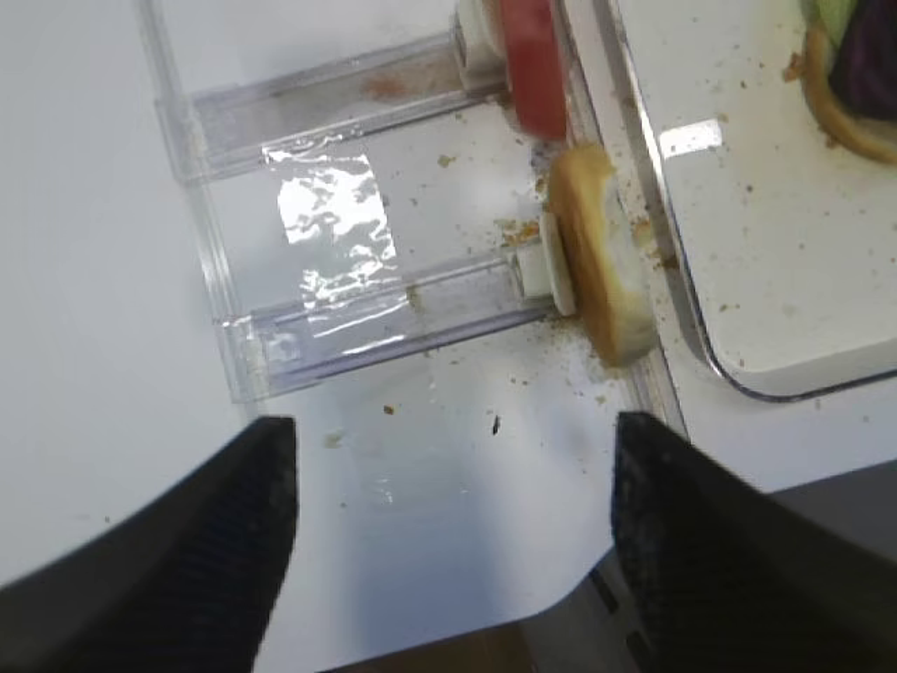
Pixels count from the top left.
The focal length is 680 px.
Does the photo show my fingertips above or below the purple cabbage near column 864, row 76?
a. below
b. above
a.
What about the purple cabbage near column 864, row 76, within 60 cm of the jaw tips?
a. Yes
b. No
a.
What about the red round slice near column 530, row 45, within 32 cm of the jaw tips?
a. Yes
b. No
a.
